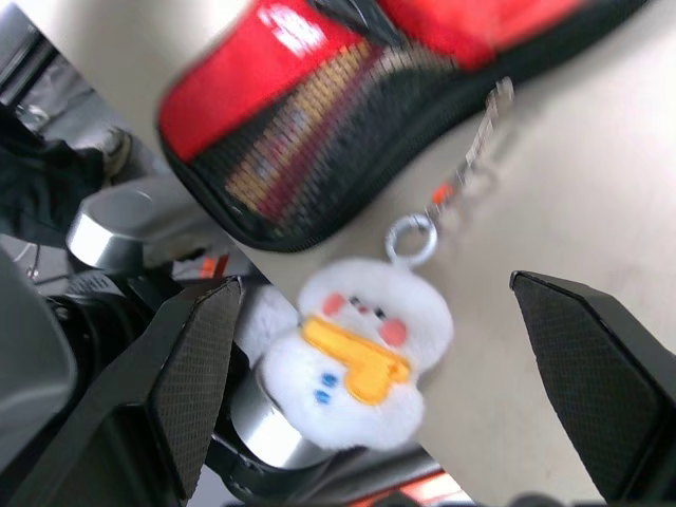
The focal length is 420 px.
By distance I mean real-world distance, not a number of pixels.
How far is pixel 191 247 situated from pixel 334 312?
314mm

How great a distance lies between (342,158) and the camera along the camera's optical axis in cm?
17.0

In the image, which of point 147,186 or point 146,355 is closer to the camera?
point 146,355

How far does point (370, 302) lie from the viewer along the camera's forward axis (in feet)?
0.476

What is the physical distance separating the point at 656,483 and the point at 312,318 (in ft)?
0.342

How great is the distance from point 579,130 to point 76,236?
0.381 metres

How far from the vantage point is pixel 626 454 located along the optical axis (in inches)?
2.57

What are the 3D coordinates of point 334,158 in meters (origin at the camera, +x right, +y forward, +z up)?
(0.000, 0.171, 0.039)

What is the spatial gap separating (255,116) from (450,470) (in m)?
0.167

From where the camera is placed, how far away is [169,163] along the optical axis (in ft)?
0.647

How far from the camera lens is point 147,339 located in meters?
0.072

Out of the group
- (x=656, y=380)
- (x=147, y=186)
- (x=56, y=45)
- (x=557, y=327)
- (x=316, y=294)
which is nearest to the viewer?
(x=656, y=380)

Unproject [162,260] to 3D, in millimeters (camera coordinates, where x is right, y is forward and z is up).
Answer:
(-161, 393, -7)

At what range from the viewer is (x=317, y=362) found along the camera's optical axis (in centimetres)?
14.1

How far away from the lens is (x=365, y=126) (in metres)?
0.169

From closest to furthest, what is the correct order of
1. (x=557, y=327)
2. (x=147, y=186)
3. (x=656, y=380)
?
1. (x=656, y=380)
2. (x=557, y=327)
3. (x=147, y=186)

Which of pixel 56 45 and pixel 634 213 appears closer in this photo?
pixel 634 213

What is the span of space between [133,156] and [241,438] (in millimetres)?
1087

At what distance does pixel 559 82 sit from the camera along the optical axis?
167mm

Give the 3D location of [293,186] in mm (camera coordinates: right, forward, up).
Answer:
(-17, 175, 28)

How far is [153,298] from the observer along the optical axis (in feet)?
1.026

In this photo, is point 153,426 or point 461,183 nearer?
point 153,426

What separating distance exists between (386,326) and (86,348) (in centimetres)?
19.5
